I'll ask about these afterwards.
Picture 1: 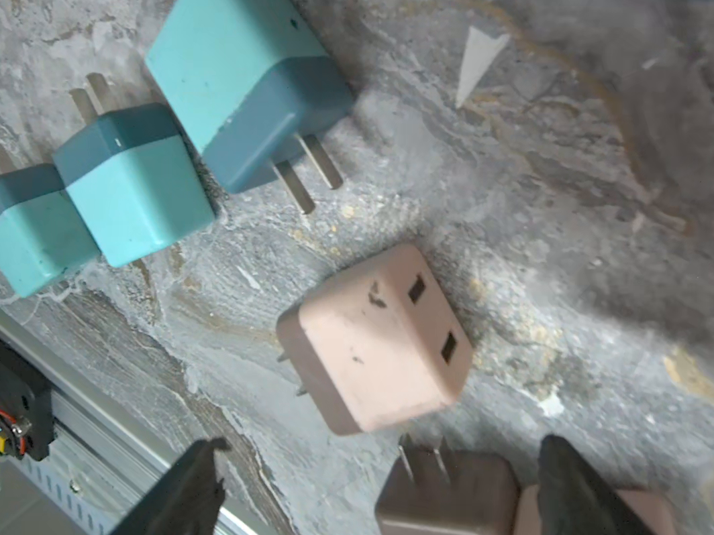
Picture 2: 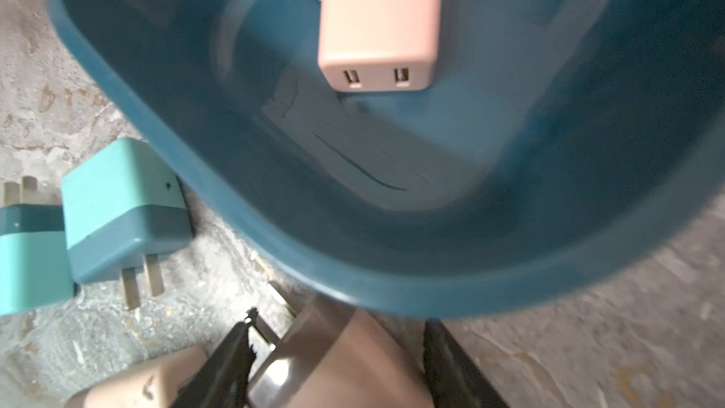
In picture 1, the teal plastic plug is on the left.
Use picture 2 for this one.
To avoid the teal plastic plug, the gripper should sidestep right.
